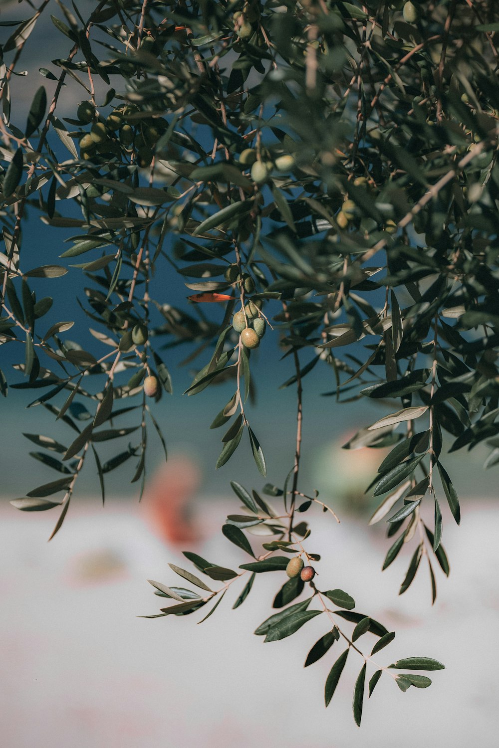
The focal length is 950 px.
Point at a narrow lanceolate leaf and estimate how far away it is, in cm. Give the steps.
Pixel: (449, 493)
Edge pixels: (439, 462), (458, 523)
Span in the image = √((458 − 439)² + (523 − 462)²) = 64 px
Real span ≈ 5.0 cm
Distance from the camera = focal length × real span ÷ span in the image = 950 × 5.0 ÷ 64 = 74.2 cm
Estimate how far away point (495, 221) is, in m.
0.61
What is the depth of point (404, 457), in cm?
73.8
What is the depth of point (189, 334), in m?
0.89
